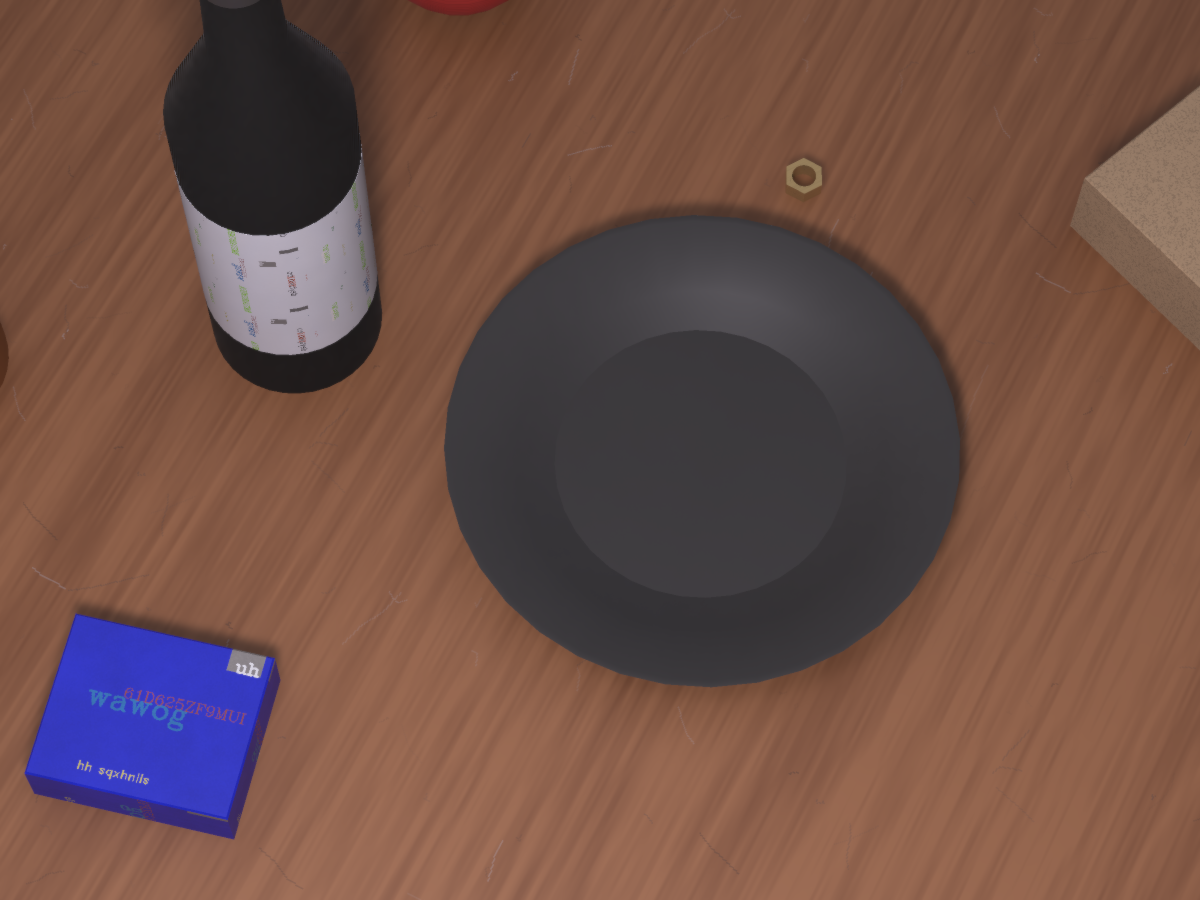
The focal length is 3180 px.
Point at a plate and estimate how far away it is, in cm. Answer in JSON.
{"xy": [702, 451], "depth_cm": 139.5}
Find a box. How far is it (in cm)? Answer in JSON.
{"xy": [153, 726], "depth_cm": 131.6}
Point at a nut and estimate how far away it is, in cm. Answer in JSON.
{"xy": [806, 170], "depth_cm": 145.2}
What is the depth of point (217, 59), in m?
1.198
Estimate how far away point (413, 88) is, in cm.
147.3
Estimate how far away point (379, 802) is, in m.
1.333
